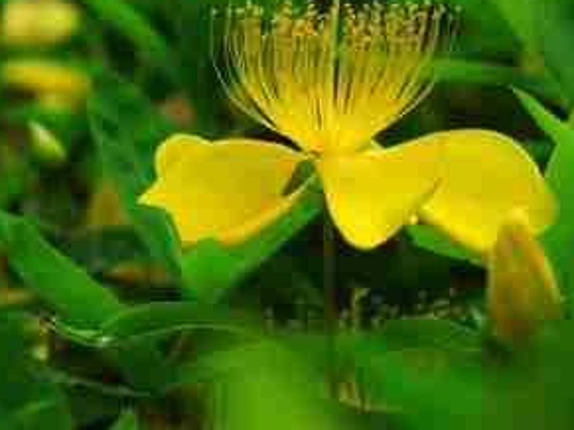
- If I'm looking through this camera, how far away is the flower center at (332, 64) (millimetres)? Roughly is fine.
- Approx. 341 mm
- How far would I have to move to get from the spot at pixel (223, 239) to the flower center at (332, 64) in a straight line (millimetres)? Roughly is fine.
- Approx. 40 mm
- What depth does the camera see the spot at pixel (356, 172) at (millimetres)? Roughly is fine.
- Approx. 322 mm
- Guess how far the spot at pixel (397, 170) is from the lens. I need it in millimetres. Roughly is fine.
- Approx. 319 mm
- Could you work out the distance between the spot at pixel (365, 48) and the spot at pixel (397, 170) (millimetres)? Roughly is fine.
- Approx. 33 mm
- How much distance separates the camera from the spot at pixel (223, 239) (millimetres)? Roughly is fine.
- Approx. 312 mm
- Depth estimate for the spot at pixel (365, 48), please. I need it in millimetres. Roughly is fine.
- Approx. 347 mm
